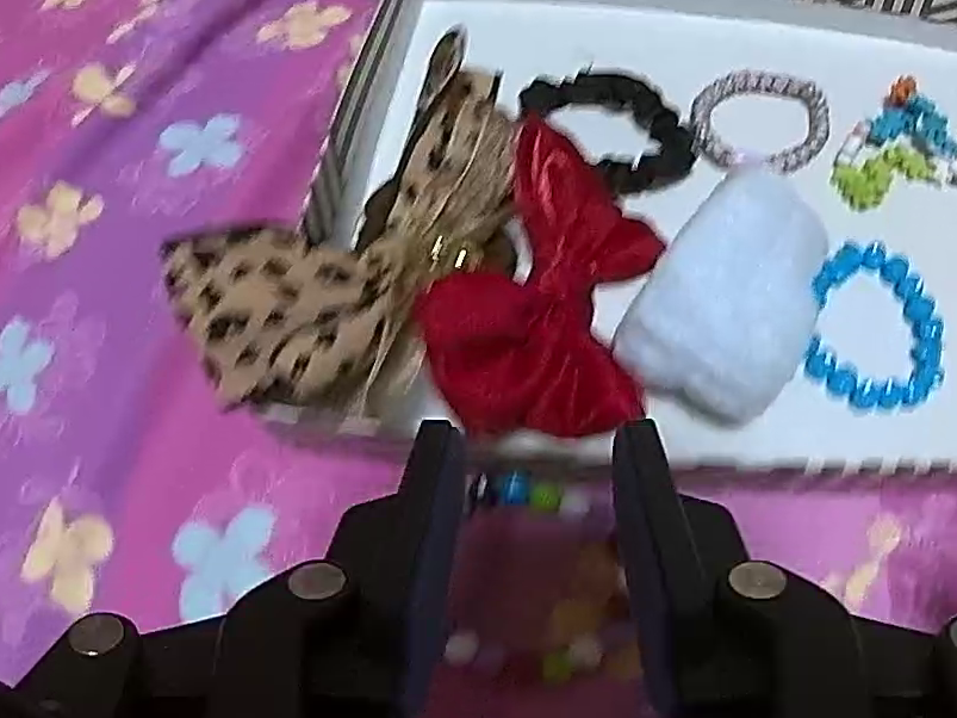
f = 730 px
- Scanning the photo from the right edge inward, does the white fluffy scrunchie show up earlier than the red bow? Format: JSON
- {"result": "yes"}
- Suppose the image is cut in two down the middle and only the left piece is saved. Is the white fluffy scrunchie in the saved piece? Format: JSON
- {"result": "no"}
